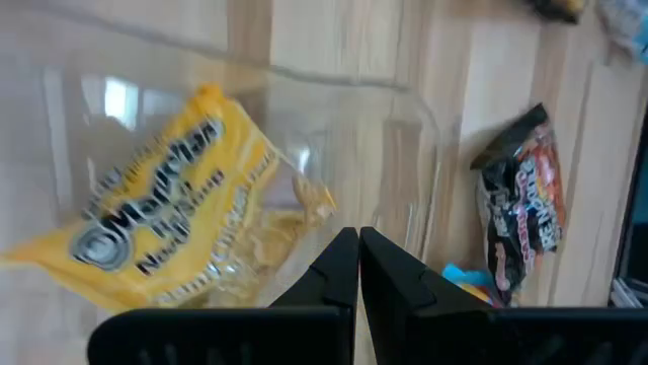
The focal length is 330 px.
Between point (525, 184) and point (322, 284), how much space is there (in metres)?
0.255

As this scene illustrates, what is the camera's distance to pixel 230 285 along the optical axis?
0.173 meters

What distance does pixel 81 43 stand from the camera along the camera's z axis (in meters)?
0.169

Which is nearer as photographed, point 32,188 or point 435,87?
point 32,188

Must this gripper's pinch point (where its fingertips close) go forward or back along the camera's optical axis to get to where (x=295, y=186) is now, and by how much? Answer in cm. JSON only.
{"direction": "forward", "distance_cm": 8.1}

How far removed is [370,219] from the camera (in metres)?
0.258

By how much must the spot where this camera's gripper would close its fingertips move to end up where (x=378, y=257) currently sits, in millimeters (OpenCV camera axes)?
(3, -2, -28)

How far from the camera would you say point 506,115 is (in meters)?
0.305

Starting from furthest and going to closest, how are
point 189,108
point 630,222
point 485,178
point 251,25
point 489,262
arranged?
point 630,222, point 489,262, point 485,178, point 251,25, point 189,108

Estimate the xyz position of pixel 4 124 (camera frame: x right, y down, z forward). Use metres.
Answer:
(-0.160, -0.031, 0.161)

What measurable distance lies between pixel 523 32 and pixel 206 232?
323mm

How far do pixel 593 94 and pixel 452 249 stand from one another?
24.7 centimetres

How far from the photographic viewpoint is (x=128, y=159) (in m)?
0.185

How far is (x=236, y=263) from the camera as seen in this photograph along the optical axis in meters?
0.172

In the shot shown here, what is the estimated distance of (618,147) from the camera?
392 mm

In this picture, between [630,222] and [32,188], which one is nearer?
[32,188]

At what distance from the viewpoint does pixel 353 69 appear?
234mm

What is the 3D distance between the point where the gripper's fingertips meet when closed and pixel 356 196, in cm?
14.1

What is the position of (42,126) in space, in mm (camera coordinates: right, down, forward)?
(-147, -31, 167)

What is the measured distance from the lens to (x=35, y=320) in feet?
0.578

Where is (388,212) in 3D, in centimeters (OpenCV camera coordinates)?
(4.9, 2.1, 26.4)

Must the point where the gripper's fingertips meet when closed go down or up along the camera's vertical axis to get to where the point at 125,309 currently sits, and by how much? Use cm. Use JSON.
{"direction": "down", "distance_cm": 3.9}

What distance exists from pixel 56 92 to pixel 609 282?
60.0cm

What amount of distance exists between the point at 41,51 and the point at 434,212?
0.281m

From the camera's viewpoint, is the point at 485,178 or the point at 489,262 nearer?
the point at 485,178

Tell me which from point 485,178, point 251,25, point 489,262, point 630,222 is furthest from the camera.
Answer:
point 630,222

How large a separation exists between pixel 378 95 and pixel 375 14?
0.057 meters
